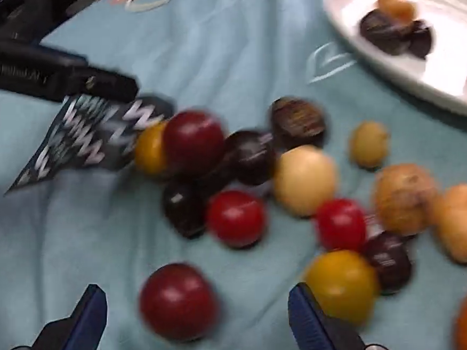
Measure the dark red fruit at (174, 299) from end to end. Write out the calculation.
Physical size ≈ 4.0 cm
Edge pixels: (152, 274), (206, 335)
Size in pixels = √((206 − 152)² + (335 − 274)²) = 81 px
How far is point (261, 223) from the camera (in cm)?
17.2
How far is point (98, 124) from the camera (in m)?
0.257
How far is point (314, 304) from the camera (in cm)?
9.8
